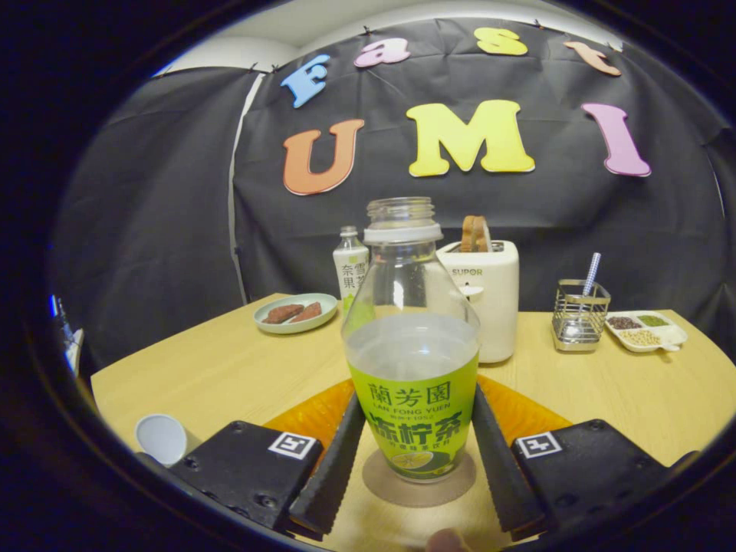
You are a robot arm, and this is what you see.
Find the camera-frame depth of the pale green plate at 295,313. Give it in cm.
The pale green plate at 295,313 sits about 59.5 cm away.

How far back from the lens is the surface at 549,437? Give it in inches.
That's 2.0 in.

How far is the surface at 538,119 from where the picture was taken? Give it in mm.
Depth: 380 mm.

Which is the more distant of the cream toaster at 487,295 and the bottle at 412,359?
The cream toaster, by depth.

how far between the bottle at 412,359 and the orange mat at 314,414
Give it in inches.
My estimate is 2.4 in.

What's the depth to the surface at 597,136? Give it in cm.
Close to 30.2 cm.

